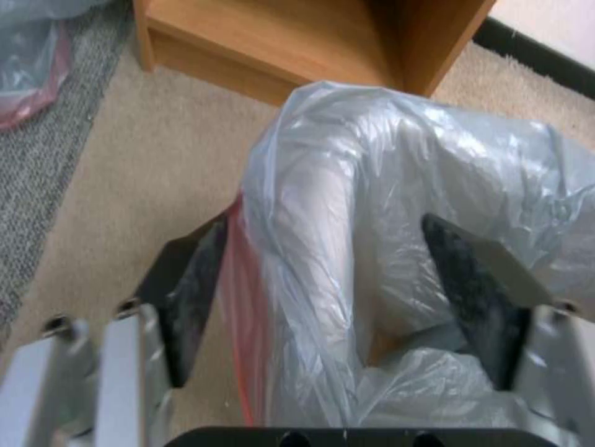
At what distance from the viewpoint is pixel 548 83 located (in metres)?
0.80

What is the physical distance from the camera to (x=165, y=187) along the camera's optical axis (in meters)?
0.38

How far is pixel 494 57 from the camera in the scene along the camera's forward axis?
2.489 ft

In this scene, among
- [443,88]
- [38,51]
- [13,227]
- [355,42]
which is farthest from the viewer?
[443,88]

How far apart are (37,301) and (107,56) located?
257 mm

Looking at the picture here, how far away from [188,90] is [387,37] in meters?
0.33

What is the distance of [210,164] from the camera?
1.323 ft

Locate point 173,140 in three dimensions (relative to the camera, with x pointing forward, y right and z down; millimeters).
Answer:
(398, -164, -81)

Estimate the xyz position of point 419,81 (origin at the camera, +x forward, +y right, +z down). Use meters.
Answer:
(0.430, 0.174, -0.151)

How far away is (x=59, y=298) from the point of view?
0.970 feet

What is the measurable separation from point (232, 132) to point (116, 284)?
20.7 centimetres

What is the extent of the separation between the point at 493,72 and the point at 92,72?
0.83 metres

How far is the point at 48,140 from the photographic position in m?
0.35

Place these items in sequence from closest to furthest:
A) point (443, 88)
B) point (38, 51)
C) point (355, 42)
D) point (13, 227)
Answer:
point (13, 227)
point (38, 51)
point (355, 42)
point (443, 88)

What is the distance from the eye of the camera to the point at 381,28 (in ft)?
1.66

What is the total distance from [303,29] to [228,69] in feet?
0.40

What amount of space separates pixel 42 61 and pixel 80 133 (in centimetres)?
7.2

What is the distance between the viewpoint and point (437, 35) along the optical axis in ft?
1.33

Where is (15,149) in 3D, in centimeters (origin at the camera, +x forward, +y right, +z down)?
(33.5, -31.5, -6.2)

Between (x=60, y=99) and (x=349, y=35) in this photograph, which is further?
(x=349, y=35)

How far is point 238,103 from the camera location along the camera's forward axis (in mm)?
447

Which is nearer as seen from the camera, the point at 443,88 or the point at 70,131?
the point at 70,131
